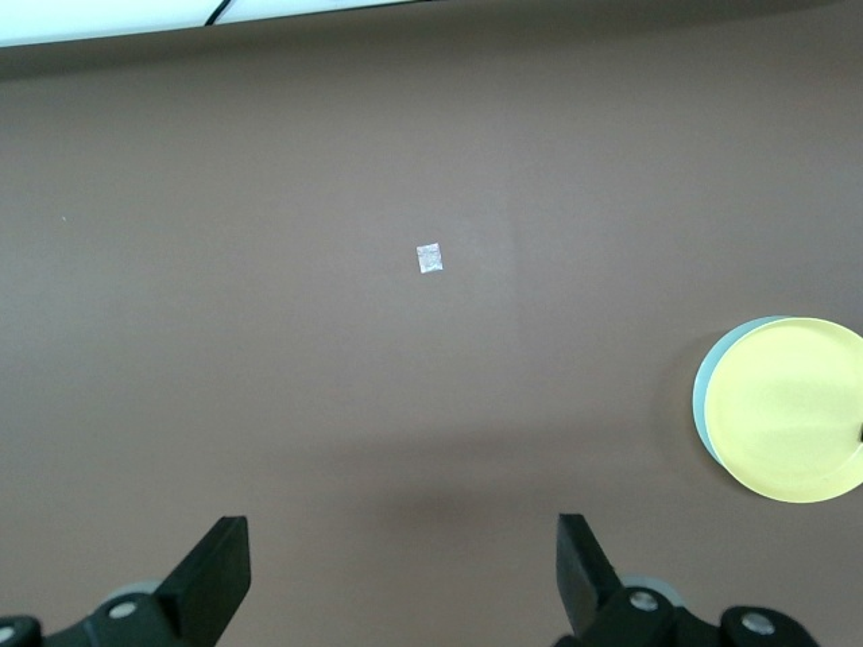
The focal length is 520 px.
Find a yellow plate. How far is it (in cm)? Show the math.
Location: (784, 407)
Edge pixels: (784, 320), (784, 500)
Apparent span = 500 - 320 = 180 px
Actual span ≈ 18.6 cm
Distance = focal length × actual span / apparent span = 520 × 18.6 / 180 = 53.7 cm
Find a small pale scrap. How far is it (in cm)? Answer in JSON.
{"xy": [429, 252], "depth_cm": 56.4}
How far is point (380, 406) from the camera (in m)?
0.57
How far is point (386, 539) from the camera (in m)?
0.57
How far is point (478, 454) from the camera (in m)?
0.56
